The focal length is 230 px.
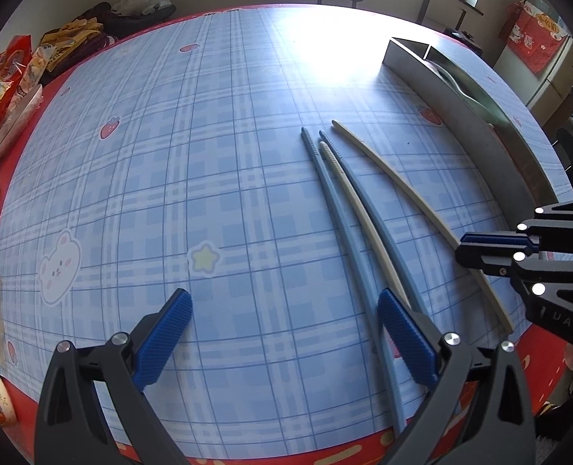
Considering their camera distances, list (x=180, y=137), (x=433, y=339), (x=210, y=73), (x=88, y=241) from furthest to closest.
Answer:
(x=210, y=73), (x=180, y=137), (x=88, y=241), (x=433, y=339)

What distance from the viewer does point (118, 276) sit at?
0.116 m

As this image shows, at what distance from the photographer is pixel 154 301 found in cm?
11.4

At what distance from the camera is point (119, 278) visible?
11.6cm

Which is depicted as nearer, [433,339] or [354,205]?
[433,339]

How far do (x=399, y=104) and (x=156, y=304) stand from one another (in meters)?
0.258

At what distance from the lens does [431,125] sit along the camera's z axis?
0.175 meters

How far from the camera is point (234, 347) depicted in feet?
0.356

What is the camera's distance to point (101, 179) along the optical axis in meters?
0.141

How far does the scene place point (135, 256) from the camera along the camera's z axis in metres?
0.122

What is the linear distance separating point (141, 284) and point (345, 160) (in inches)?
6.11

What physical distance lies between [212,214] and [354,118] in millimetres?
135

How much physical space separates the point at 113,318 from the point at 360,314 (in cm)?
14.8

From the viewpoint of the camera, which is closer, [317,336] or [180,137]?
[317,336]

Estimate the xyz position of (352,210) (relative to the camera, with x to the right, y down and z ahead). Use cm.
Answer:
(4.0, -1.3, 13.8)

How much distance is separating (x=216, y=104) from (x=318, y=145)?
9.6 centimetres

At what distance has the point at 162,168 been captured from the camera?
0.145m

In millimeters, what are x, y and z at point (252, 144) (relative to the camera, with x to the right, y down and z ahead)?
(-24, -62, 154)

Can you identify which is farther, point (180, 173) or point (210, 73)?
point (210, 73)

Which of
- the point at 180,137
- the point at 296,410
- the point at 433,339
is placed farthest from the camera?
the point at 180,137

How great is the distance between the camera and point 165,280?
118mm

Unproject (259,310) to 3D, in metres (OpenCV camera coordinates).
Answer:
(-0.014, 0.041, 0.116)

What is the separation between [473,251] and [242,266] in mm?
144
